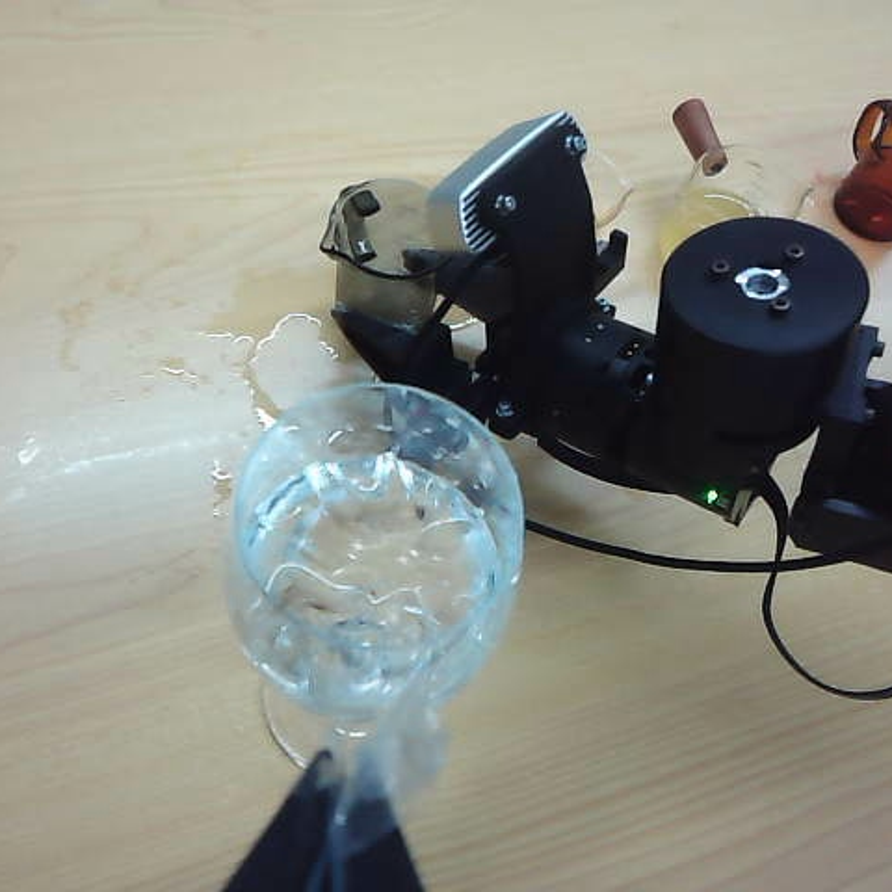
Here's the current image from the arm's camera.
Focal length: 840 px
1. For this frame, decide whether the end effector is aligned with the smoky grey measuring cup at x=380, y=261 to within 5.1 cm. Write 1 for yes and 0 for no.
1
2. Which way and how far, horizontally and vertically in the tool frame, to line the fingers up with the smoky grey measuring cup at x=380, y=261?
1.3 cm left, then 3.3 cm down
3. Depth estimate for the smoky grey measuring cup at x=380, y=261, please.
around 38.6 cm
